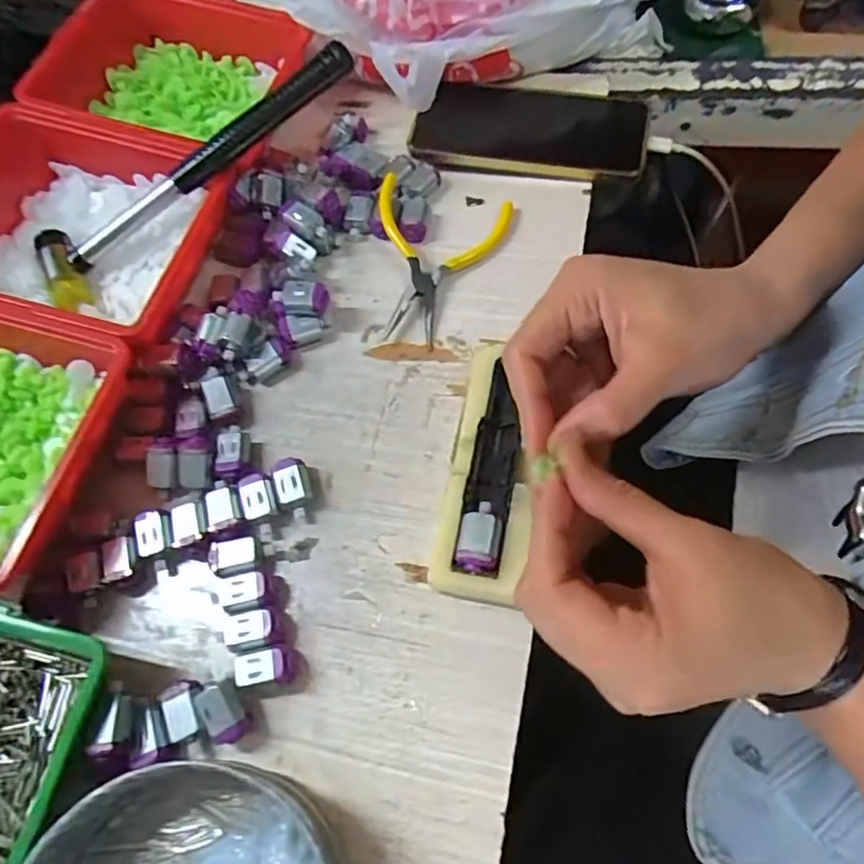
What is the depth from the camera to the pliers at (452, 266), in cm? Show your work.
Edge pixels: (391, 172), (391, 342)
True span parallel to the image plane ≈ 10.9 cm
Apparent span = 342 - 172 = 170 px
Focal length ≈ 630 px
Distance = focal length · true span / apparent span = 630 · 10.9 / 170 = 40.4 cm
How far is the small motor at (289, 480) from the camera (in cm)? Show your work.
Edge pixels: (286, 458), (297, 507)
True span parallel to the image plane ≈ 2.8 cm
Apparent span = √((297 - 286)² + (507 - 458)²) = 50 px
Distance = focal length · true span / apparent span = 630 · 2.8 / 50 = 35.3 cm
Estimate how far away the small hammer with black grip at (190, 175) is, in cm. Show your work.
Edge pixels: (40, 270), (354, 65)
True span parallel to the image plane ≈ 23.3 cm
Apparent span = √((354 - 40)² + (270 - 65)²) = 375 px
Distance = focal length · true span / apparent span = 630 · 23.3 / 375 = 39.1 cm
